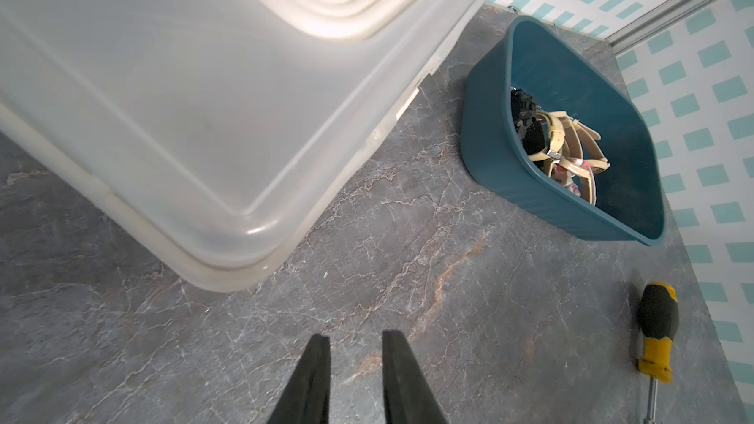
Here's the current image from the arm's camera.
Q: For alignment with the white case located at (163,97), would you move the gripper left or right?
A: Left.
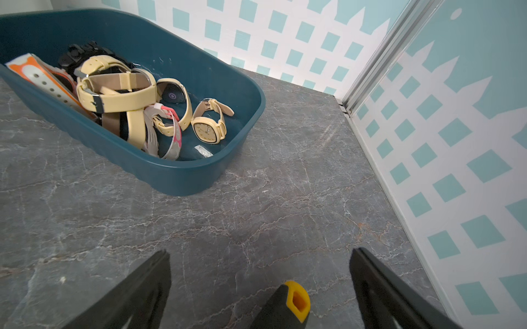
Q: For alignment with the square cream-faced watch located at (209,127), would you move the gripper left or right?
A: Left.
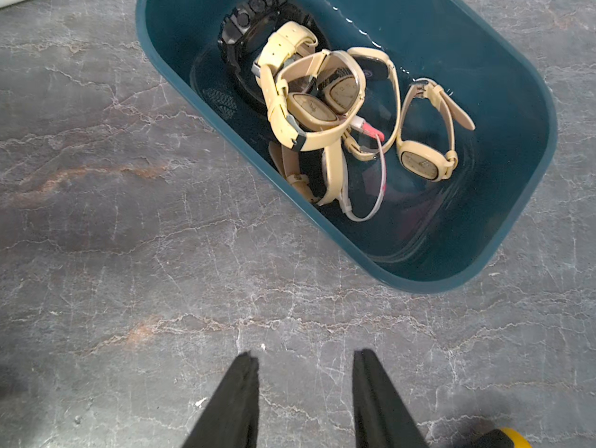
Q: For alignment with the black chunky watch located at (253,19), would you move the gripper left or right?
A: Left.
